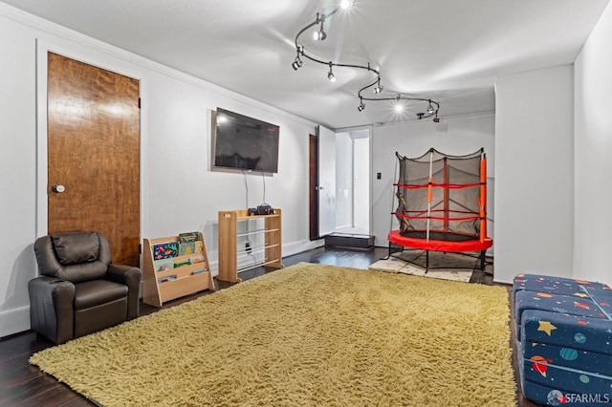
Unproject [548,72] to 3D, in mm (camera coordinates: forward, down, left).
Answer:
(3684, -1502, -2770)

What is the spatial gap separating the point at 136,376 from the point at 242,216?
258cm

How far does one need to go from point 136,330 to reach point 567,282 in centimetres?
328

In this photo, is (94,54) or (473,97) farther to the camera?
(473,97)

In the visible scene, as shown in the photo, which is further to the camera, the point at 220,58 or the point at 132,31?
the point at 220,58

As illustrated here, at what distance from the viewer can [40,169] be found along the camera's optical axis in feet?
8.82

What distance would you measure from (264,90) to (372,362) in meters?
3.74

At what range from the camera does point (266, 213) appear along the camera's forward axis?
4.65m

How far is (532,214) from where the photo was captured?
3.76m

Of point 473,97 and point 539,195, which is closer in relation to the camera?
point 539,195

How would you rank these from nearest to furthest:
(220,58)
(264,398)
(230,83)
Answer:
(264,398), (220,58), (230,83)

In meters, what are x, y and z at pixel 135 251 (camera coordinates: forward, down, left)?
(3.43, 0.51, 1.81)

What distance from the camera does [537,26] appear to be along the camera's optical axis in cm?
279

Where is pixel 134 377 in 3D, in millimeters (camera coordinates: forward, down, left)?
(1885, 1020, 1004)

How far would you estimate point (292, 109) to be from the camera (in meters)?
5.55

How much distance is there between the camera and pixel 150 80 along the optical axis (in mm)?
3553

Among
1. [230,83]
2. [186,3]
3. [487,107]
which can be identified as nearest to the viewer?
[186,3]

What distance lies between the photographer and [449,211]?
5.36 metres

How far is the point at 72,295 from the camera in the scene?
2350 millimetres

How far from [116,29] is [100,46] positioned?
0.37 metres

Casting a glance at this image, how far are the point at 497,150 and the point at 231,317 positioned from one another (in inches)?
142

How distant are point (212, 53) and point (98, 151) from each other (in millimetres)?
1485

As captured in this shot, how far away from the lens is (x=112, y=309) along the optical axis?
2.61 meters
